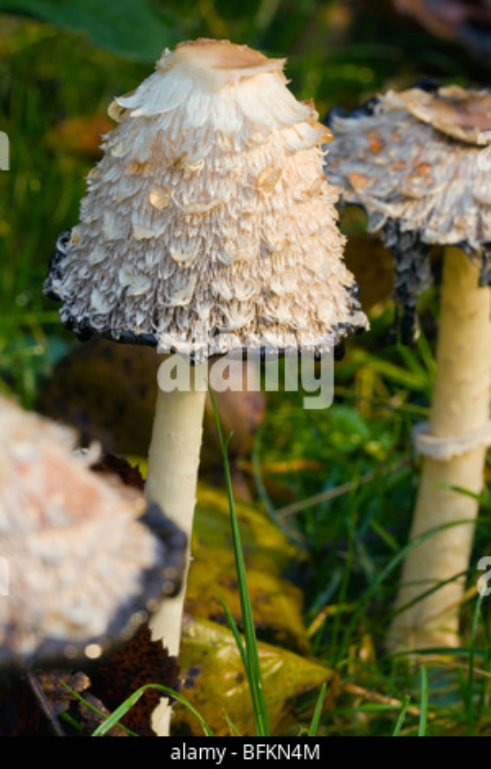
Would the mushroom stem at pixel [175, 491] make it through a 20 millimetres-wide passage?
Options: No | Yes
Yes
